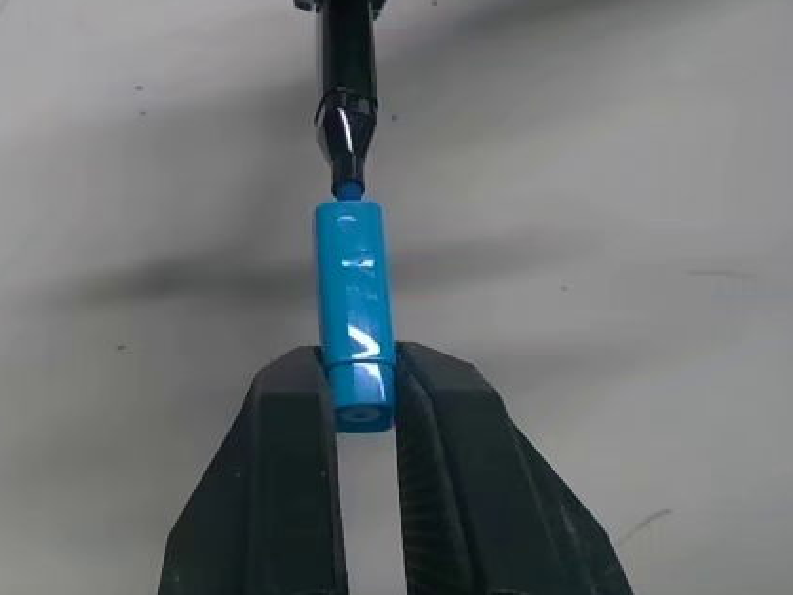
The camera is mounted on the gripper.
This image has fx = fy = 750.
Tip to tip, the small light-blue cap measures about 35 mm.
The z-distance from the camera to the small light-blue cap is 104 mm.
